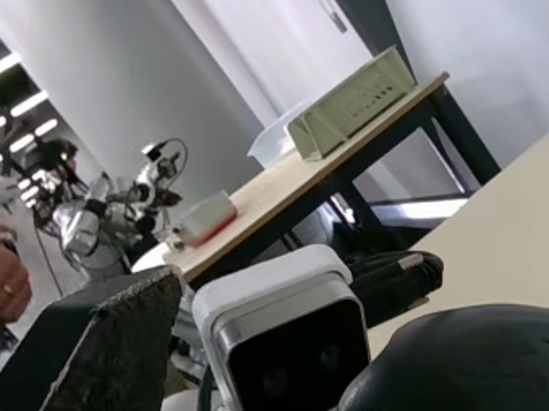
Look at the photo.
Q: For this image, determine the depth of the point at (541, 326). Say it as you would aloud.
A: Eight centimetres.
Q: Compare the depth of the point at (389, 348) and the point at (329, 295). Which is farther?
A: The point at (329, 295).
Q: Of the two, the point at (515, 334) and the point at (305, 188), which one is farther back?
A: The point at (305, 188).
Q: how far is the point at (107, 403) from the point at (541, 326) in real life
Say it as you would aloud.
A: Six centimetres.
Q: How far from the camera would you say the point at (107, 403) is? Say it as you would aloud.
A: Seven centimetres.
Q: What is the distance between the camera and the point at (541, 327)? Say it as you would aloud.
A: Eight centimetres.
Q: How far is it from the point at (329, 295) over to the point at (515, 334)? Say it as you would aloud.
A: Eleven centimetres.
